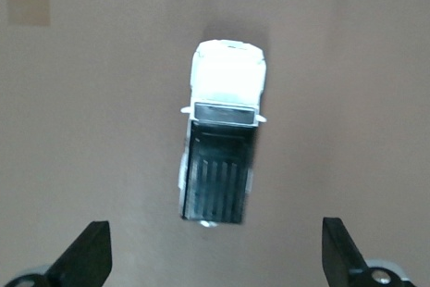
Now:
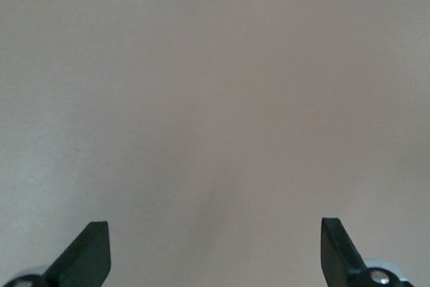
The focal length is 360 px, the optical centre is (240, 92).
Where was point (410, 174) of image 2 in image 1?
out of view
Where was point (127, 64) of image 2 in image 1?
[137, 187]
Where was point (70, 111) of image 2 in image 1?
hidden
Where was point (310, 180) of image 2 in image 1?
hidden
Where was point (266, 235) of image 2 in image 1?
out of view
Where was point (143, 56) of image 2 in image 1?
[154, 174]
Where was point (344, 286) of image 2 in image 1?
on the gripper
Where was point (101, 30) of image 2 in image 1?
[99, 154]
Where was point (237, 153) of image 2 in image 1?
[299, 267]
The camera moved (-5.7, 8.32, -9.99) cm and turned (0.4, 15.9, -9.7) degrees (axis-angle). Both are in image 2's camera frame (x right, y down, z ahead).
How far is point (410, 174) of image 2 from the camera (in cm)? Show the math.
Same point in image 1: out of view, so can't triangulate
Estimated depth: about 49.2 cm
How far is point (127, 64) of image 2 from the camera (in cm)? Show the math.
Same point in image 1: (137, 187)
Lens distortion: small
Without the rotation = (137, 187) rotated by (-0.4, -15.9, 9.7) degrees = (-2, 172)
Parallax in x = -2 - 127 = -129 px
Pixels from centre = -2 - 240 = -242 px
Depth = (focal length * move right - pixels from centre * move ahead) / parallax = (360 * (-5.7) - (-242) * (-9.99)) / (-129) = (-2052 - 2417.58) / (-129) = -4469.58 / (-129) = 34.6 cm
